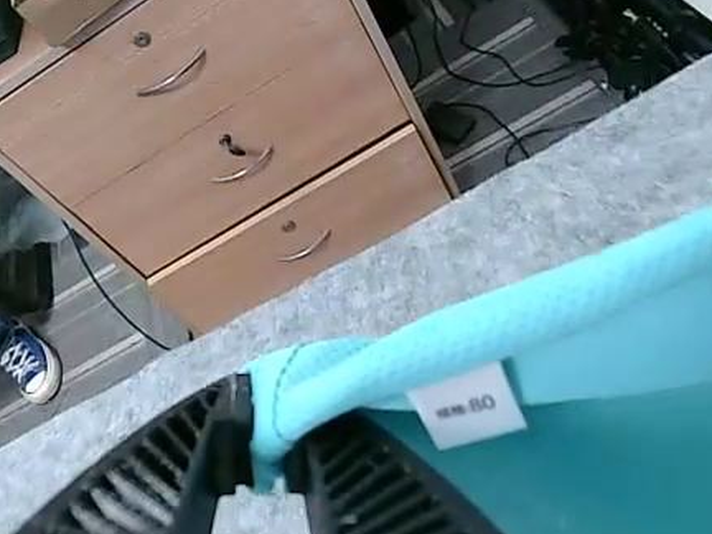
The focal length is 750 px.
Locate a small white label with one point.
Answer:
(467,406)

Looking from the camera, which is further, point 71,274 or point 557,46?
point 71,274

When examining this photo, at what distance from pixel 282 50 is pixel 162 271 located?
42.1cm

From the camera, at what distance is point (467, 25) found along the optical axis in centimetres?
153.9

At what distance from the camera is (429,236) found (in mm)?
327

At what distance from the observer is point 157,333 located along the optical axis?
58.61 inches

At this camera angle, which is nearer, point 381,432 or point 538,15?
point 381,432

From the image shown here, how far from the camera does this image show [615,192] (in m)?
0.30

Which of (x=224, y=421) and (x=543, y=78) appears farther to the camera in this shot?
(x=543, y=78)

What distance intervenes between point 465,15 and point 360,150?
56.0 cm

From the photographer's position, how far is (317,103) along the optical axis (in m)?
1.08

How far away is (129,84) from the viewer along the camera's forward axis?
98.2 cm

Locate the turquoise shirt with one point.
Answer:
[574, 430]

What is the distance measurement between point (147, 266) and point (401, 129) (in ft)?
1.51

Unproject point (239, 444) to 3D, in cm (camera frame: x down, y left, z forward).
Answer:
(2.8, 1.9, 11.9)

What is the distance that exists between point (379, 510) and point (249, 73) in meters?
0.97

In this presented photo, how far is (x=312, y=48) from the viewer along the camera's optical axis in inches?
39.89

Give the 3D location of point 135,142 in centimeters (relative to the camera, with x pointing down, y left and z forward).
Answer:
(-17.6, 31.1, 103.9)

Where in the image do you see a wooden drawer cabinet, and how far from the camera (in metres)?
(215,132), 1.064 metres

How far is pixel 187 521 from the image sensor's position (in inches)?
3.84
